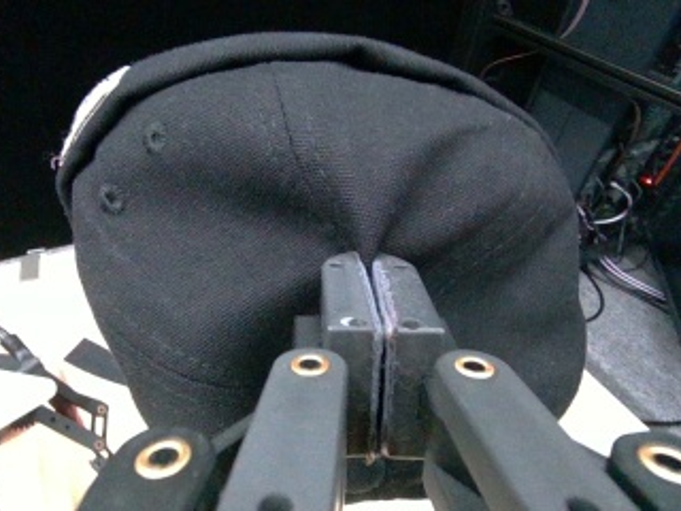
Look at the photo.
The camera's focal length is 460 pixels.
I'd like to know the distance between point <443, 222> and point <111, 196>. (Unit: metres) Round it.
0.09 m
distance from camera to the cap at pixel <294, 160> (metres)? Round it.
0.10 m
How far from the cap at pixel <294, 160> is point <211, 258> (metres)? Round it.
0.03 m
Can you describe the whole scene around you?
A dark cap with stitched eyelets fills most of my view, with my two gripper fingers pressed together in front of it. Beneath it is a pale surface with a black mechanical part at the left. Behind it the background is dark, with a tangle of cables and a small red light off to the right.
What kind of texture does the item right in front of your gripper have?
Woven fabric with stitched seams
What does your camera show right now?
My gripper's fingers are closed together in front of a dark fabric cap above a pale surface.
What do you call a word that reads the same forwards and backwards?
A palindrome
